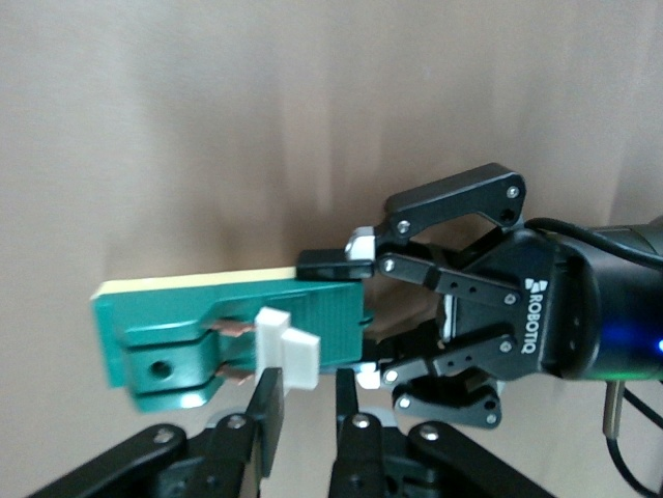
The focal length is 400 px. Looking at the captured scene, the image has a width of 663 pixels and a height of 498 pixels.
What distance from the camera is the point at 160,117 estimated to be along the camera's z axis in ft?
0.56

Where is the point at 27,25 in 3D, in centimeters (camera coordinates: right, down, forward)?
(-11.6, -8.5, 15.1)

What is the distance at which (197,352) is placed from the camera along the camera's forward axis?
160 millimetres

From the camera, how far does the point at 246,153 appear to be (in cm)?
18.4

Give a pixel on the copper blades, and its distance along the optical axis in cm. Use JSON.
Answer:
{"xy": [233, 333], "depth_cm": 16.8}

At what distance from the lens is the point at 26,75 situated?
0.16m

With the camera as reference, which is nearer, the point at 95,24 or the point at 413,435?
the point at 413,435

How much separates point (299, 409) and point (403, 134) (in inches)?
6.50

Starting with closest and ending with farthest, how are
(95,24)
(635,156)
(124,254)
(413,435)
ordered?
(413,435), (95,24), (124,254), (635,156)

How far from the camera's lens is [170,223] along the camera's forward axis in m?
0.19

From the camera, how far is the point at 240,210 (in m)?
0.19

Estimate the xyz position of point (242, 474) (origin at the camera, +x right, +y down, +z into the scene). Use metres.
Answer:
(-0.021, 0.051, 0.090)

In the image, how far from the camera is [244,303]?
0.574ft

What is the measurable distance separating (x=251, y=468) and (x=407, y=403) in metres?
0.12

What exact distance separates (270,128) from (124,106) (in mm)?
61

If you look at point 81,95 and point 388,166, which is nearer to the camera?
point 81,95

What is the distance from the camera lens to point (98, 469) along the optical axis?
0.10m

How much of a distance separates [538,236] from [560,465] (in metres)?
0.24
